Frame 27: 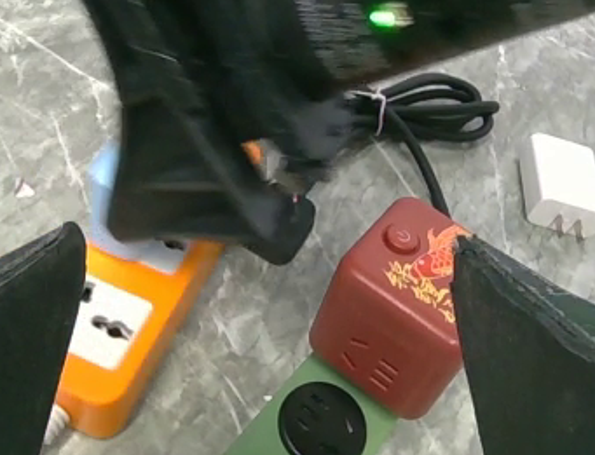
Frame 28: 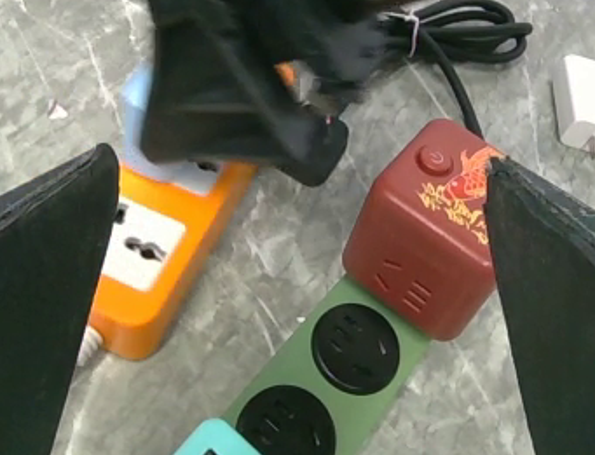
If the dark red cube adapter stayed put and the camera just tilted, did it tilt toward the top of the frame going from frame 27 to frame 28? No.
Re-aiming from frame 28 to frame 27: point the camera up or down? Up.
